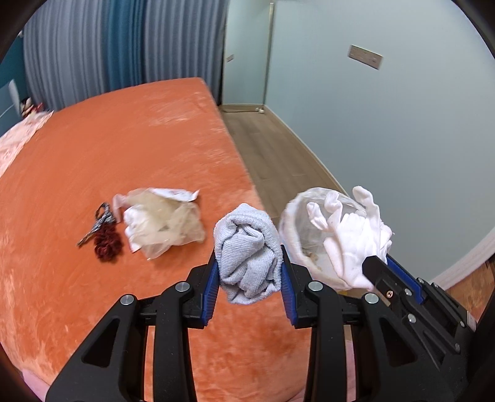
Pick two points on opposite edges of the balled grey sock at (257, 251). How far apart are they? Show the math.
Real span ≈ 3.5 cm
Edges: (216, 259), (280, 247)
Apparent span = √((280 − 216)² + (259 − 247)²) = 65 px
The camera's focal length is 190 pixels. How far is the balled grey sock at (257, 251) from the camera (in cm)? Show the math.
Depth = focal length × real span / apparent span = 190 × 3.5 / 65 = 10.2 cm
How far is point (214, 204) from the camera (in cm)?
42.8
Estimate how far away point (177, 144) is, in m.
0.573
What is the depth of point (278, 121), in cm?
179.5
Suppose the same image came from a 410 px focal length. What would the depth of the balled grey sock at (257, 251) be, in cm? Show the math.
Depth = focal length × real span / apparent span = 410 × 3.5 / 65 = 22.1 cm
